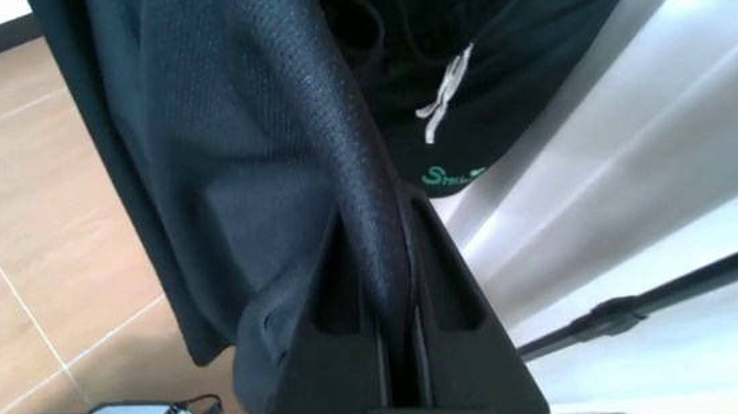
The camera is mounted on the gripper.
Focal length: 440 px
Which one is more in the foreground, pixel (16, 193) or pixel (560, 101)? Comparing pixel (16, 193) and pixel (560, 101), the smaller distance from the camera belongs to pixel (560, 101).
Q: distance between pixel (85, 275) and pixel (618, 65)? In the real scene, pixel (85, 275) and pixel (618, 65) are separated by 1170 millimeters, point to point.
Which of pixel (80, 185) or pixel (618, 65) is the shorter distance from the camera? Looking at pixel (80, 185) and pixel (618, 65), what sits nearer the lens is pixel (618, 65).
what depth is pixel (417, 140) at Seen from the camera, pixel (417, 140) lies at a depth of 555 millimeters.
